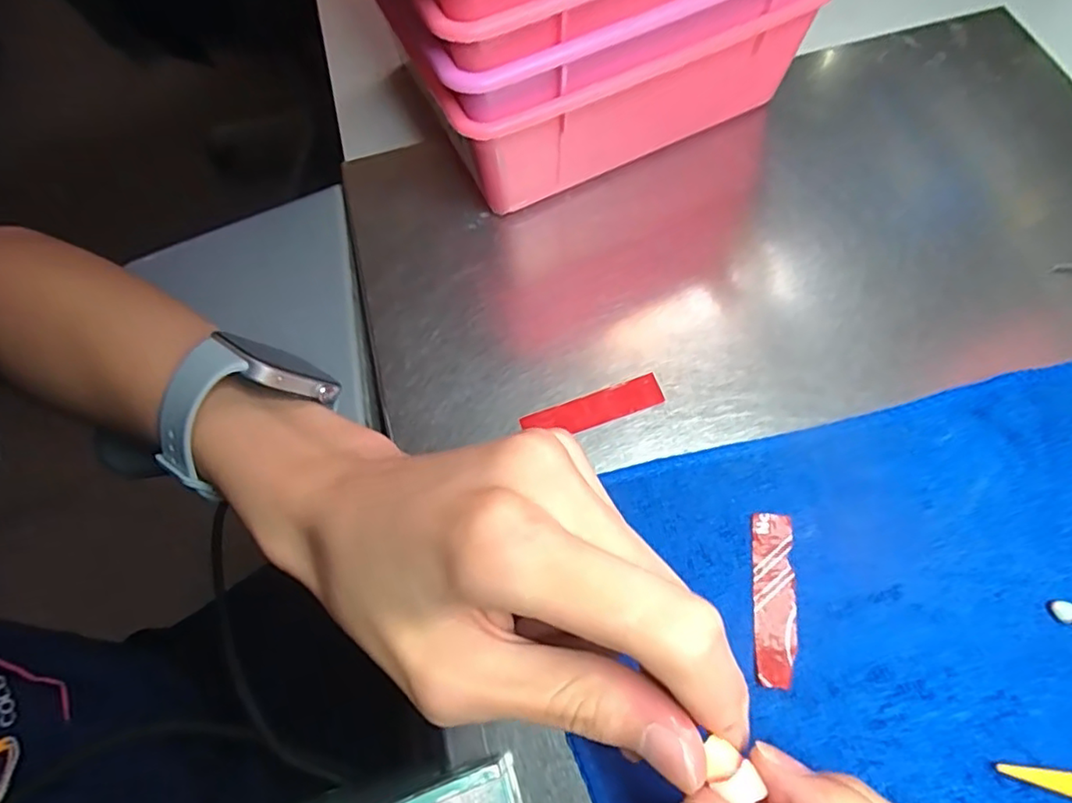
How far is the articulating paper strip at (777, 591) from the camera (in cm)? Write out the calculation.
Endpoints: (770, 512), (778, 689)
Actual span ≈ 6.3 cm
Span in pixels = √((778 − 770)² + (689 − 512)²) = 177 px
Focal length ≈ 610 px
Depth = focal length × actual span ÷ span in pixels = 610 × 6.3 ÷ 177 = 21.7 cm
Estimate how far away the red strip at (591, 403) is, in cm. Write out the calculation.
Endpoints: (522, 429), (657, 383)
Actual span ≈ 5.9 cm
Span in pixels = √((657 − 522)² + (429 − 383)²) = 143 px
Depth = focal length × actual span ÷ span in pixels = 610 × 5.9 ÷ 143 = 25.2 cm
